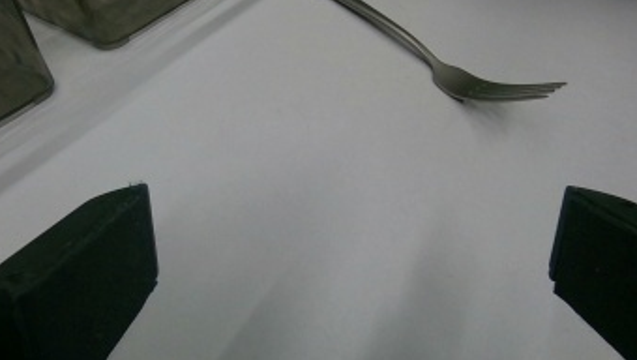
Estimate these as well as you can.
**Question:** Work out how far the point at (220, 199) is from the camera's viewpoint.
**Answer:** ~16.1cm.

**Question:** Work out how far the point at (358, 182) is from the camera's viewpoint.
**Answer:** ~17.2cm.

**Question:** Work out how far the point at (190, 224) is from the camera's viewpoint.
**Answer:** ~15.3cm.

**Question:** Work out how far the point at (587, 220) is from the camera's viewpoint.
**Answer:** ~7.5cm.

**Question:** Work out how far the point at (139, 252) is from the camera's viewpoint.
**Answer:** ~7.8cm.

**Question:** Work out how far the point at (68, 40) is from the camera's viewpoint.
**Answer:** ~21.1cm.

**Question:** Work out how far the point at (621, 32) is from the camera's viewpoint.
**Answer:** ~26.6cm.

